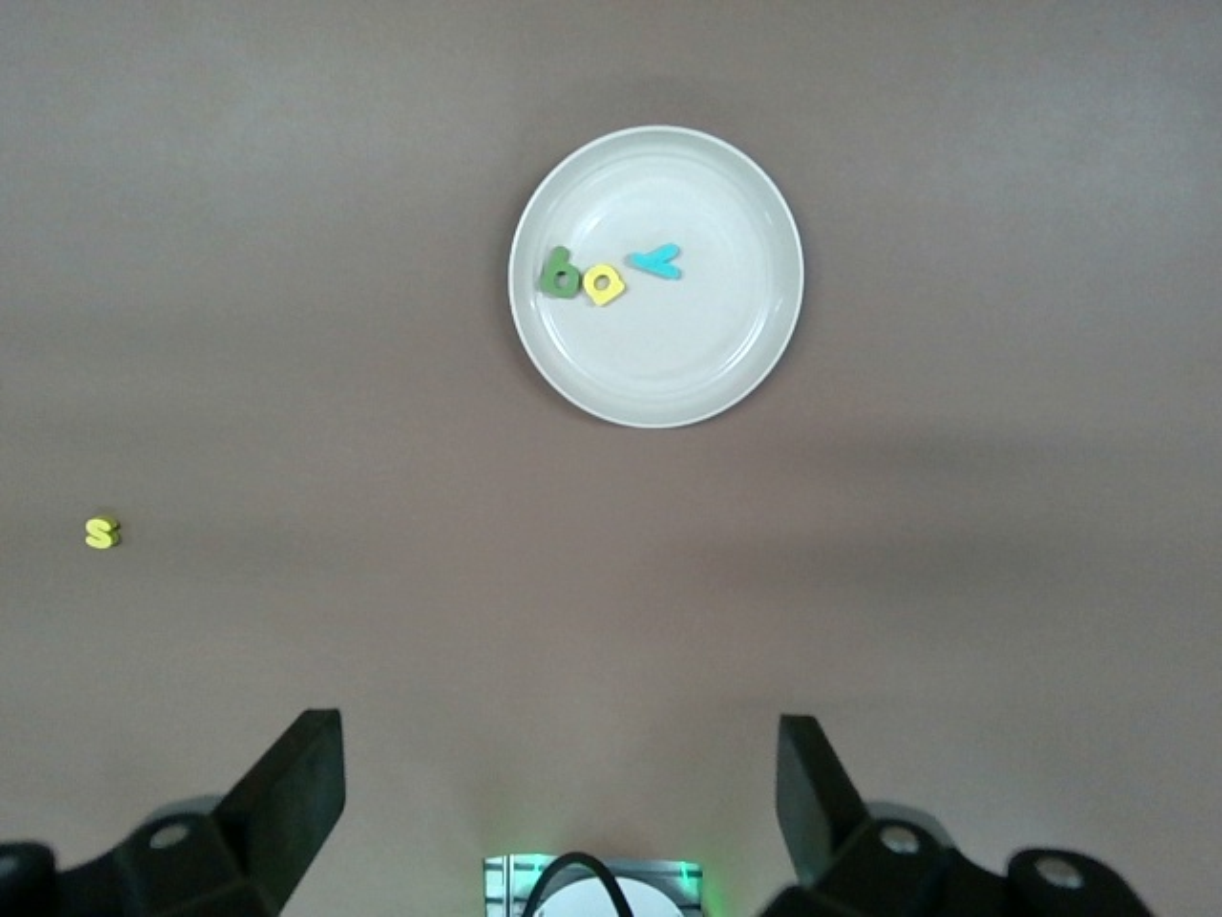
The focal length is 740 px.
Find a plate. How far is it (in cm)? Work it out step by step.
Location: (673, 352)
Opposite edges: (655, 127), (655, 426)
Apparent size = 426 - 127 = 299 px
Actual size ≈ 19.9 cm
Distance from the camera = focal length × actual size / apparent size = 740 × 19.9 / 299 = 49.3 cm
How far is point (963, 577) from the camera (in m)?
0.58
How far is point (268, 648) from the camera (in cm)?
60.3
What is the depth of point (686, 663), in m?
0.60
